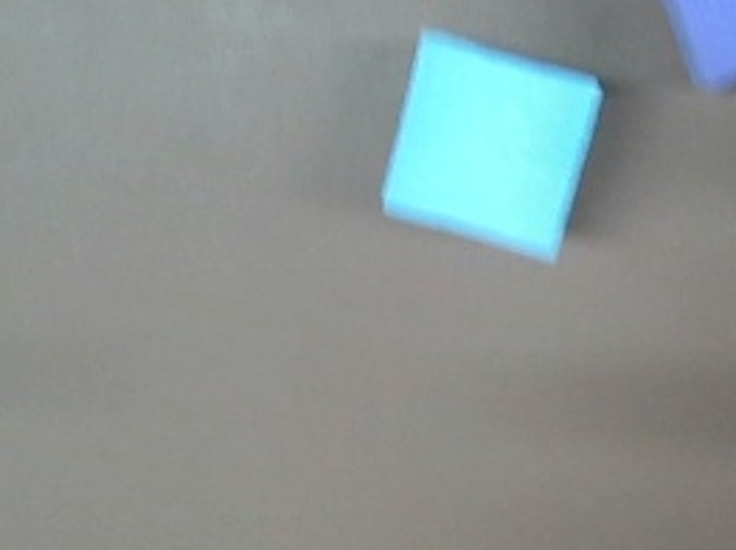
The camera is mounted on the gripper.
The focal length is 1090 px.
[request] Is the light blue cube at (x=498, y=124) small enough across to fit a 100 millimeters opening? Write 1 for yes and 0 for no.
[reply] 1
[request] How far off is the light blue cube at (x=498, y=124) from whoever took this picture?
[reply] About 363 millimeters.
